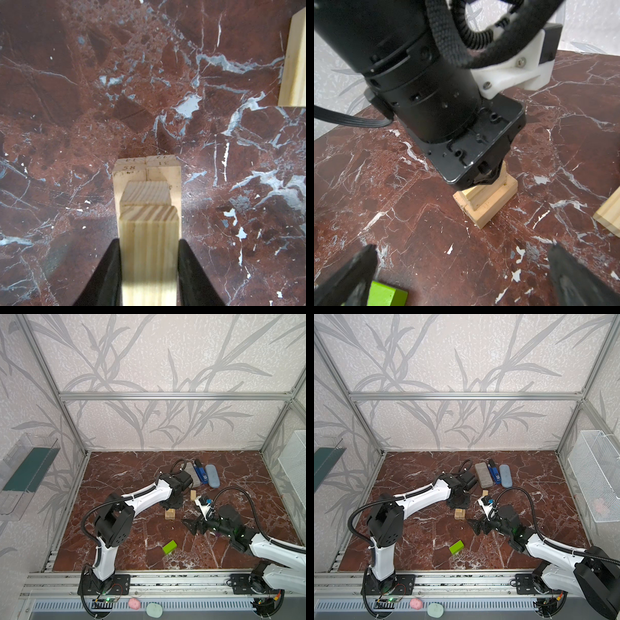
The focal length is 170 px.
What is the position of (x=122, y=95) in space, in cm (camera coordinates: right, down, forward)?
(-2.5, -4.4, 13.9)

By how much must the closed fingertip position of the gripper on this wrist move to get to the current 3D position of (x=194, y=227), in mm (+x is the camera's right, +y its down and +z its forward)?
(41, 17, 71)

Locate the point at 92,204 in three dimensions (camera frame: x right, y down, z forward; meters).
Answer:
(-0.057, 0.045, 0.160)

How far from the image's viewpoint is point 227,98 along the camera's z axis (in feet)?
0.46

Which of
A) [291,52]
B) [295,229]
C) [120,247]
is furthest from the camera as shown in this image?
[295,229]

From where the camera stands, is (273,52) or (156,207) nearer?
(156,207)

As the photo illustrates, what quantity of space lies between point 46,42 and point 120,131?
0.09 meters

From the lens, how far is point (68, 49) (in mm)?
132

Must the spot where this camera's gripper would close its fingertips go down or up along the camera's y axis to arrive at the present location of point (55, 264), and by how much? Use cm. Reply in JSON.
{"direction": "down", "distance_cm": 5.7}

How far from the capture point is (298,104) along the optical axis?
0.414ft

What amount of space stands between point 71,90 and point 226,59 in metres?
0.12

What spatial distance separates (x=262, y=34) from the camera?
129 millimetres

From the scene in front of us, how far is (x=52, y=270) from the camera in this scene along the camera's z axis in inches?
6.98

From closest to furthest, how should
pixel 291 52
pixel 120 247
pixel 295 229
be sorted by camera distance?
pixel 120 247, pixel 291 52, pixel 295 229

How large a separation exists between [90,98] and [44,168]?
0.07 meters

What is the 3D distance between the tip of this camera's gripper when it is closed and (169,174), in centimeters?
4.8

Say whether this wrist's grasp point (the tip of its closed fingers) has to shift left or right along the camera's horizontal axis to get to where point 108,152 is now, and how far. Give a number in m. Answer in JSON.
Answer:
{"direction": "left", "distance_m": 0.037}

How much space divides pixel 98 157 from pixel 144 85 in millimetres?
69

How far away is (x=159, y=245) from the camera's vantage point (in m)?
0.08

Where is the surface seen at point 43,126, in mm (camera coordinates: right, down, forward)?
(-94, -21, 145)

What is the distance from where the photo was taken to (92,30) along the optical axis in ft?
0.42

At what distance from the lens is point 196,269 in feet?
0.23

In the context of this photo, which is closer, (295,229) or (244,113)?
(244,113)

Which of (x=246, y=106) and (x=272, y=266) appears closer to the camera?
(x=246, y=106)

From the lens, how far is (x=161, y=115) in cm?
14.2

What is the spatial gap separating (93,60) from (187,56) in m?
0.07

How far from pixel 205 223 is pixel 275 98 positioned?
0.384ft
